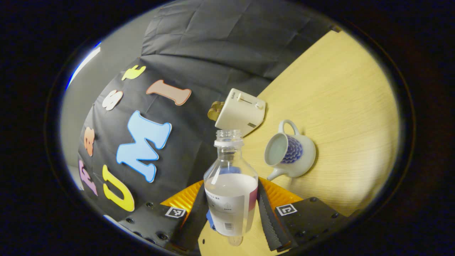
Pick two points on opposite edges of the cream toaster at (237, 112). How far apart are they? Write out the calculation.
True span ≈ 15.8 cm
Opposite edges: (222, 106), (262, 122)
Span in pixels = √((262 - 222)² + (122 - 106)²) = 43 px
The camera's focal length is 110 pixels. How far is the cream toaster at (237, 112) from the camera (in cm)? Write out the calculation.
Depth = focal length · true span / span in pixels = 110 · 15.8 / 43 = 40.4 cm
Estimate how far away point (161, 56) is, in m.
0.704
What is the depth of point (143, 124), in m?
0.525
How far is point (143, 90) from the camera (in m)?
0.592
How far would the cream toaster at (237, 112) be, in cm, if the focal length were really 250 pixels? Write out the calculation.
Depth = focal length · true span / span in pixels = 250 · 15.8 / 43 = 91.9 cm
